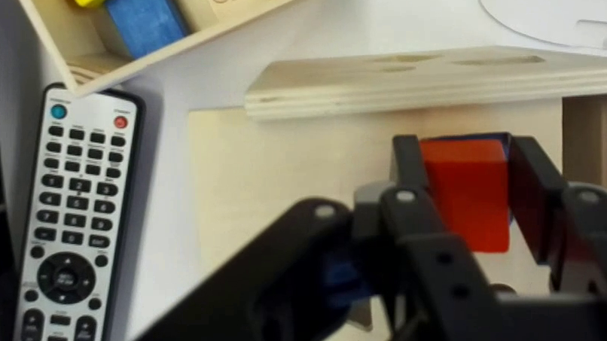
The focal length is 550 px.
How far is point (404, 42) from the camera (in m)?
0.318
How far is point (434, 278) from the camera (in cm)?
9.2
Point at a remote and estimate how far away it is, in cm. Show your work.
Location: (91, 125)
Endpoints: (25, 230), (121, 243)
Size in the image = sqrt((121 - 25)**2 + (243 - 230)**2) = 97 px
Physical size ~ 4.9 cm
Depth = focal length * physical size / size in the image = 550 * 4.9 / 97 = 27.8 cm
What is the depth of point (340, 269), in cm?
11.8
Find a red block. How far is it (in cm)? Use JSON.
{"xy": [466, 164], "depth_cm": 16.2}
